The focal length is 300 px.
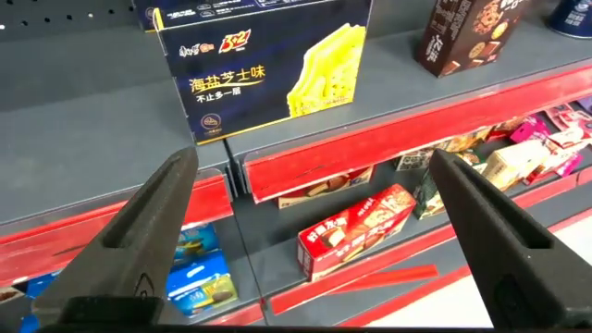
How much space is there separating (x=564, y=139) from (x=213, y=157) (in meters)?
0.733

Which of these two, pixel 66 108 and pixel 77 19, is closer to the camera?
pixel 66 108

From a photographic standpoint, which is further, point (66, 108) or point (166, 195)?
point (66, 108)

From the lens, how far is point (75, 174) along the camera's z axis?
223 mm

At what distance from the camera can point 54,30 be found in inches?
15.41

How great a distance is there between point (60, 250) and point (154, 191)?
170 mm

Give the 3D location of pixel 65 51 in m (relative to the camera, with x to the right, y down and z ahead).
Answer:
(-0.284, -0.142, 0.364)

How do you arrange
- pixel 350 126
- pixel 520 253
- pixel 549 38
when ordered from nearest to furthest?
pixel 520 253 → pixel 350 126 → pixel 549 38

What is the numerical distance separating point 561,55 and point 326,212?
17.43 inches

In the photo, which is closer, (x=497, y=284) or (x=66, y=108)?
(x=497, y=284)

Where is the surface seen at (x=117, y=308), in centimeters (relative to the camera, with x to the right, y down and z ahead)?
(-3.6, 2.9, 6.0)

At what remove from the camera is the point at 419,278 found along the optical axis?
91.1 cm

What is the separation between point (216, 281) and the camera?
0.441 metres

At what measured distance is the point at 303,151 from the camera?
9.54 inches

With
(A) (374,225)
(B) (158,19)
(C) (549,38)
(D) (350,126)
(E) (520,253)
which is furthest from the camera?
(A) (374,225)

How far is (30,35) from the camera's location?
0.384 meters

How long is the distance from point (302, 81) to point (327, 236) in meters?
0.320

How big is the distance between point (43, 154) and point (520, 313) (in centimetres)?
31.0

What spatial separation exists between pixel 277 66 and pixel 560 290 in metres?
0.193

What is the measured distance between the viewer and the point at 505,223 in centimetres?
8.4

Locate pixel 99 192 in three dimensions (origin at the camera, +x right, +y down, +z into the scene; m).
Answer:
(-0.140, 0.019, 0.211)

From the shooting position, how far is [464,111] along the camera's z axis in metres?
0.288

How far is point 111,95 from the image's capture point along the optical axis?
0.288m
